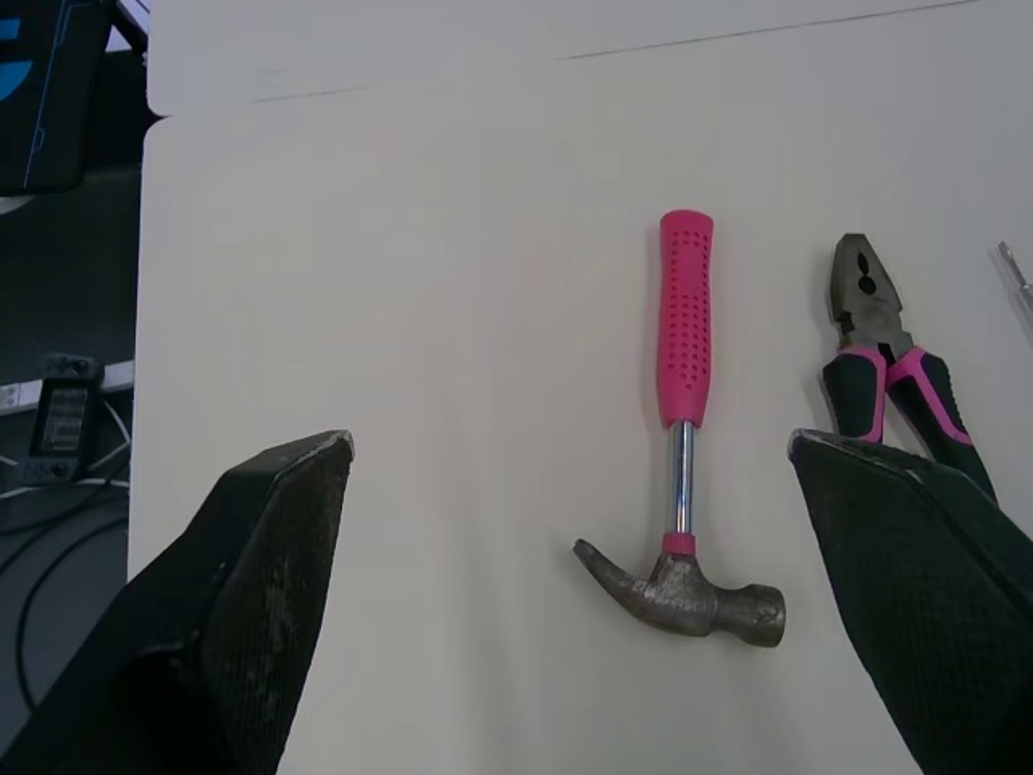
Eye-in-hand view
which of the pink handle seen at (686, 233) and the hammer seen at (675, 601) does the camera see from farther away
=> The pink handle is the more distant one.
